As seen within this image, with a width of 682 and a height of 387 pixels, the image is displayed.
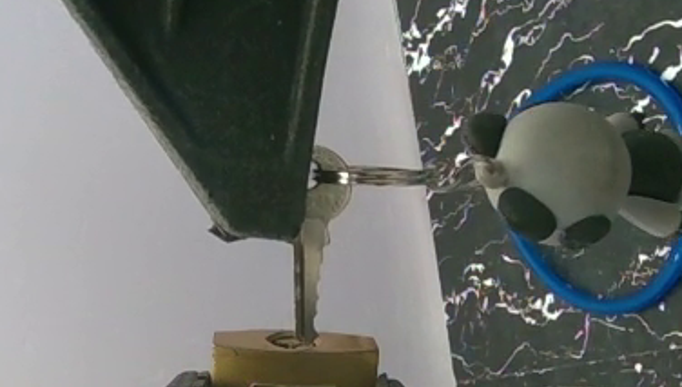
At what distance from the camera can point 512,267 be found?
686mm

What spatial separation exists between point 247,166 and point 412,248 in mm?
716

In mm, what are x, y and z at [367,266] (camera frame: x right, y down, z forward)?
(26, 76, 808)

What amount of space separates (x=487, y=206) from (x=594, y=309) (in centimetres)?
17.1

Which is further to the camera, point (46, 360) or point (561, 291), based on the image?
point (46, 360)

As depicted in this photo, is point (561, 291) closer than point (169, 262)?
Yes

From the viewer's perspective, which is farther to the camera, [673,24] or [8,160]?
[8,160]

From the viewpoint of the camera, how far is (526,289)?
0.667 m

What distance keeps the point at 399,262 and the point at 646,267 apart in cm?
31.6

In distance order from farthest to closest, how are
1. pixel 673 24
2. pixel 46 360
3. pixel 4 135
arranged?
pixel 4 135 → pixel 46 360 → pixel 673 24

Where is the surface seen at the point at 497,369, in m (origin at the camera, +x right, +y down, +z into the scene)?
(0.142, 0.160, 0.703)

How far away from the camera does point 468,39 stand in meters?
0.753

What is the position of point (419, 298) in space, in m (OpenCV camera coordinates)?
(0.081, 0.110, 0.815)

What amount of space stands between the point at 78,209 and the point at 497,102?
38.9 centimetres

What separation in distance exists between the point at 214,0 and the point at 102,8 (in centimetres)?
1.6

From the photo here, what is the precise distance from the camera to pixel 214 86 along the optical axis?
0.392 feet

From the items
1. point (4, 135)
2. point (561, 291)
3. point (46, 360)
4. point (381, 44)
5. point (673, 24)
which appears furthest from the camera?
point (381, 44)

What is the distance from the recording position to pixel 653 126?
1.764ft

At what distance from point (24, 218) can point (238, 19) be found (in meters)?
0.638

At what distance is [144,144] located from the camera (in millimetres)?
758

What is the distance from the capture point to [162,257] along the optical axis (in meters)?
0.731

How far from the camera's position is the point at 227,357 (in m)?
0.134

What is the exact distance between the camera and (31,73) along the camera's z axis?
738mm
